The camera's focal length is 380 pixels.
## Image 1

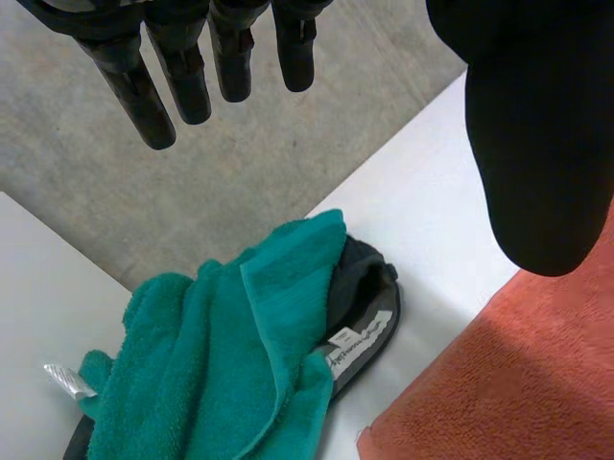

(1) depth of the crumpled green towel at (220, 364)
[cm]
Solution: 29.6 cm.
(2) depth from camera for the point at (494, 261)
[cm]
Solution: 26.2 cm.
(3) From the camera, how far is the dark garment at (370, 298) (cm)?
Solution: 30.7 cm.
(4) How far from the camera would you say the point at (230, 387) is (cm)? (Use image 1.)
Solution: 27.4 cm.
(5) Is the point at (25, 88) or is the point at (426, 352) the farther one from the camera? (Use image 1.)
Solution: The point at (25, 88).
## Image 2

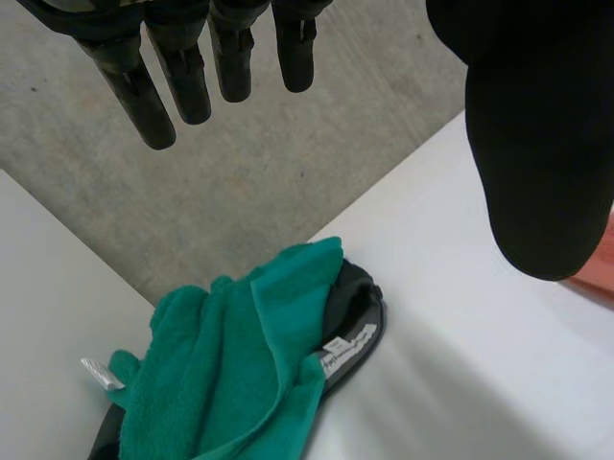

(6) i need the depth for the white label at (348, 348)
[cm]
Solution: 34.1 cm.
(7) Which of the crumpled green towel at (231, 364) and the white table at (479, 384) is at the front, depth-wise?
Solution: The white table.
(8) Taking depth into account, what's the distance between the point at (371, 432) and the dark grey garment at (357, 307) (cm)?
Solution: 12.4 cm.
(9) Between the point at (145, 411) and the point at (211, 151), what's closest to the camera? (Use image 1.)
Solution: The point at (145, 411).
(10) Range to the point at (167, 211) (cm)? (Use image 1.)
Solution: 59.6 cm.
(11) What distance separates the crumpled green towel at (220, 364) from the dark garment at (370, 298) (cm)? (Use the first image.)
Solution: 13.1 cm.
